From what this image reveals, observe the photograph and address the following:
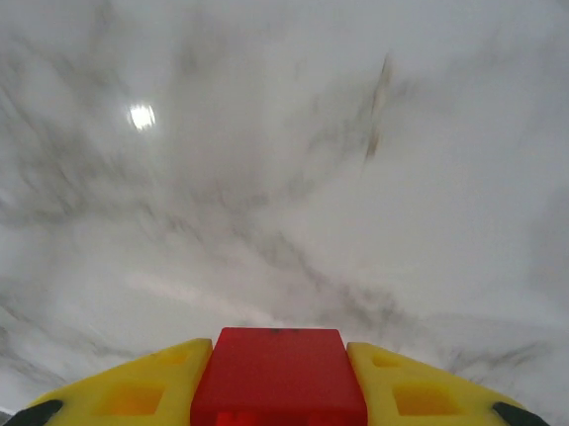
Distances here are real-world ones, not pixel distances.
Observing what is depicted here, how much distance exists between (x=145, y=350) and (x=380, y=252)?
4.00 inches

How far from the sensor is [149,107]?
148 millimetres

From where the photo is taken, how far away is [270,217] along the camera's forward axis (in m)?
0.15

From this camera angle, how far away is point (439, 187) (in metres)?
0.14

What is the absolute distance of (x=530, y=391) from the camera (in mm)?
140

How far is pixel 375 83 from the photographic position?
0.14 meters

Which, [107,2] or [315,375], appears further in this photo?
[107,2]

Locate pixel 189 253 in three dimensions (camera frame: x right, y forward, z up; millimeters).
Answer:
(-37, 151, -16)

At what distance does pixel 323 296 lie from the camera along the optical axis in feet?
0.48

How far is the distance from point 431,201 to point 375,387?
0.09 m

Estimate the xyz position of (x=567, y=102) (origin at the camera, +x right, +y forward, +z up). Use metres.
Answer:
(0.093, 0.129, 0.037)

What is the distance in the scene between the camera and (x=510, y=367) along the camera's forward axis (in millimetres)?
140

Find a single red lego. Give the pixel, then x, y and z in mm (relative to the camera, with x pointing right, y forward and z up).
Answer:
[277, 388], at (-1, 74, -34)

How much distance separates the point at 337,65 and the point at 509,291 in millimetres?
100

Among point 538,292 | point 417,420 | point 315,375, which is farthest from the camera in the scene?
point 538,292

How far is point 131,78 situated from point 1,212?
80mm

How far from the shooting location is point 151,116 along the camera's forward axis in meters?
0.15
